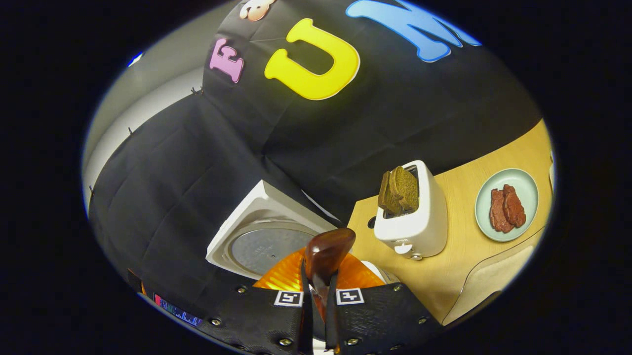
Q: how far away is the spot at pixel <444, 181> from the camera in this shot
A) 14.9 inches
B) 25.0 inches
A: A)
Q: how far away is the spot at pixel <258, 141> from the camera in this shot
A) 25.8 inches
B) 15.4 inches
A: A)
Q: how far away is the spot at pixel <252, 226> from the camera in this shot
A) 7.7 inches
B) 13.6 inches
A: A)
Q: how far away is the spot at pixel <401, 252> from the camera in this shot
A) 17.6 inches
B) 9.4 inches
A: B)
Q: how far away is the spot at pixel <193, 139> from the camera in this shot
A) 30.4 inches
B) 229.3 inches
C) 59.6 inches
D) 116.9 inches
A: A)
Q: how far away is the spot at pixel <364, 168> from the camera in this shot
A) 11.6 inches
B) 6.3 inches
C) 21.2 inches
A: C)
